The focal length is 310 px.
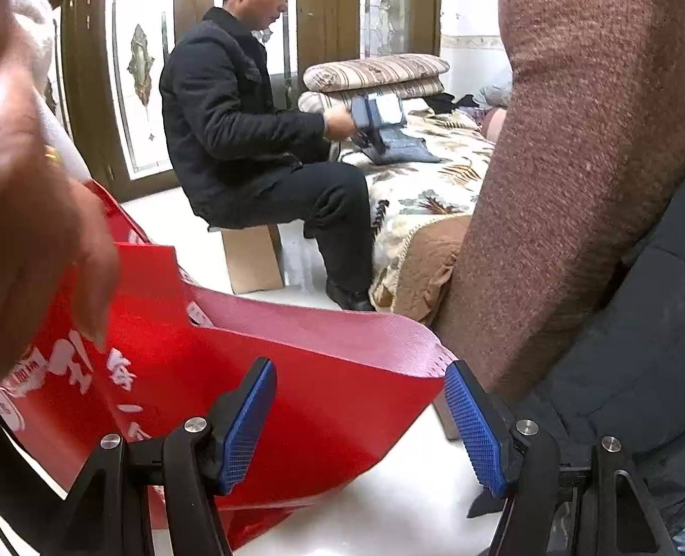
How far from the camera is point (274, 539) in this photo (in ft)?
1.490

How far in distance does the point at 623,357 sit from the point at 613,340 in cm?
1.7

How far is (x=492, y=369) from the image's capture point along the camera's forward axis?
15.42 inches

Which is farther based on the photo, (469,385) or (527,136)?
(527,136)

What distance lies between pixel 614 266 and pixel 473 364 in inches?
10.37

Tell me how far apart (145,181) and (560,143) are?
8.191 feet

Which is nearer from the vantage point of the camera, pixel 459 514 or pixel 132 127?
pixel 459 514

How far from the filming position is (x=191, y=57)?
516 millimetres

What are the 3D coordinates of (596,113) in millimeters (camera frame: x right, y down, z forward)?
(203, -138, 164)

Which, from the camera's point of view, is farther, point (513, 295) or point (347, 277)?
point (347, 277)

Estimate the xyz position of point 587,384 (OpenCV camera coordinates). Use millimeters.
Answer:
(183, 79, 172)

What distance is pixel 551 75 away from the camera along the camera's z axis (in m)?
0.197

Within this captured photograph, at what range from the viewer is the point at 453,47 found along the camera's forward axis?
163.2 centimetres

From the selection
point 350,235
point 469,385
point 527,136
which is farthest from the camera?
point 350,235

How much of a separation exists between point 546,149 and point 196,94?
0.653 metres

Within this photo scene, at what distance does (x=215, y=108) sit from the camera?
1.815 feet

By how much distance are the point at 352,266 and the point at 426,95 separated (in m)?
1.223

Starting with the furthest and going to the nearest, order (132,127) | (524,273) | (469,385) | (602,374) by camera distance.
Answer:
(132,127)
(524,273)
(602,374)
(469,385)

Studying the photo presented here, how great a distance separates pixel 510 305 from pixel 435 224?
0.239m

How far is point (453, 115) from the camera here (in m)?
1.380

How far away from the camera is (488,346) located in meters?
0.396

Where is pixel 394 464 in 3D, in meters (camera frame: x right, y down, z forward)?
(0.107, 0.402, 0.583)

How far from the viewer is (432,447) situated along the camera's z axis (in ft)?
1.989
